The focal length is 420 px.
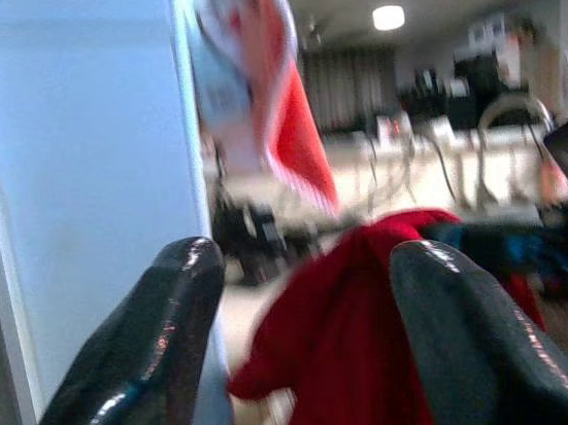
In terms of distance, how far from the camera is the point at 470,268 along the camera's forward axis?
84mm

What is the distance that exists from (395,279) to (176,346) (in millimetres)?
59

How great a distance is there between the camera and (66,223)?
0.736 feet

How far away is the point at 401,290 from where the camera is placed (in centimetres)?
9.9

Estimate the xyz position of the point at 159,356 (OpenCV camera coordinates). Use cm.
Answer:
(-1.8, 2.1, 6.1)

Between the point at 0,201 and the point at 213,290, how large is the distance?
0.599ft

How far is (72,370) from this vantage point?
0.062 metres

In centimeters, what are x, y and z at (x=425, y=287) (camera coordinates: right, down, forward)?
(2.8, 1.5, 8.4)

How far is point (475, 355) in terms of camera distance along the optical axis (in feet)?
0.214

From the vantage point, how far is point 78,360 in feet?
0.207

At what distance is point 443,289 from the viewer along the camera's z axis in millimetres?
77

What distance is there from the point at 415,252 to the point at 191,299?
0.049 m

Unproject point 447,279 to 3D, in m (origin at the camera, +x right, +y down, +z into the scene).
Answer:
(0.030, 0.012, 0.078)

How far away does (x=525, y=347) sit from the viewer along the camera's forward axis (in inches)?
2.43

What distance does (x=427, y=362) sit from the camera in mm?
83
